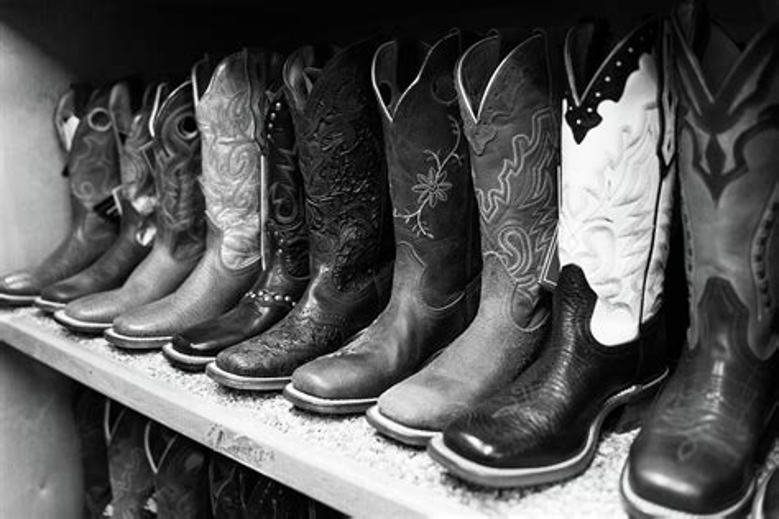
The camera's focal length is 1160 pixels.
hey which is further back, the boot sole near (x=546, y=470) or the brown leather boot near (x=416, y=232) -> the brown leather boot
Given 20in, is point (x=327, y=298) nearer the camera than that? (Y/N) -> N
distance camera the exotic leather boot near (x=590, y=275)
Give it in inches. Roughly is fine. -> 36in
In this picture, how far from the camera is the boot shaft near (x=618, y=173)? Give it in inches. Roughly is fine. -> 35in
